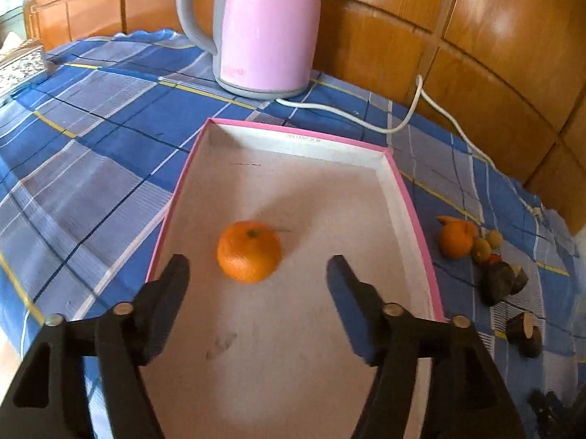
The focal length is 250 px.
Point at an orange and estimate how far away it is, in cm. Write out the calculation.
Location: (248, 254)
Opposite edges: (216, 252), (281, 252)
Apparent size = 281 - 216 = 65 px
Real size: about 3.9 cm
Depth = focal length * real size / apparent size = 250 * 3.9 / 65 = 15.0 cm
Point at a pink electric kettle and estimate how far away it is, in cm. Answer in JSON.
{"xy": [267, 5], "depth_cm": 23.4}
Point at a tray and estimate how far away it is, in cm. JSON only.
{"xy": [260, 360], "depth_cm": 12.5}
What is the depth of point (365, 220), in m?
0.205
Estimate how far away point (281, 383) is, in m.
0.116
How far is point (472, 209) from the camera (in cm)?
25.0
